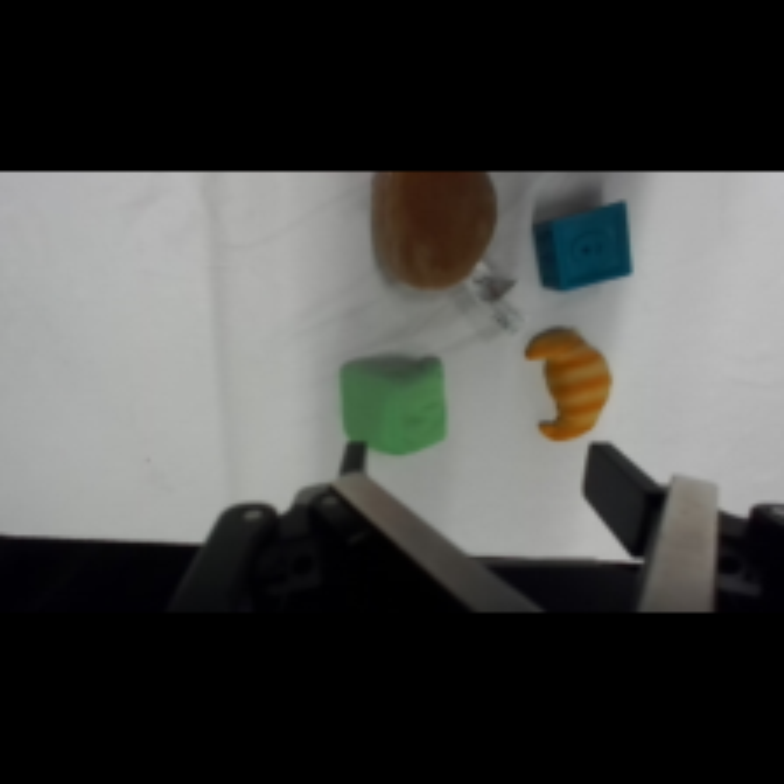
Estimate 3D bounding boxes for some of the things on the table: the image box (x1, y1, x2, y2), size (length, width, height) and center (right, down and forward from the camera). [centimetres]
- blue cube: [536, 203, 634, 290]; [6.1, 5.5, 5.3]; [15.2, -11.7, 35.1] cm
- green block: [340, 357, 448, 455]; [10.0, 8.3, 4.2]; [0.2, 1.3, 40.0] cm
- orange croissant toy: [525, 329, 612, 441]; [11.0, 6.6, 2.4]; [16.9, -0.7, 40.1] cm

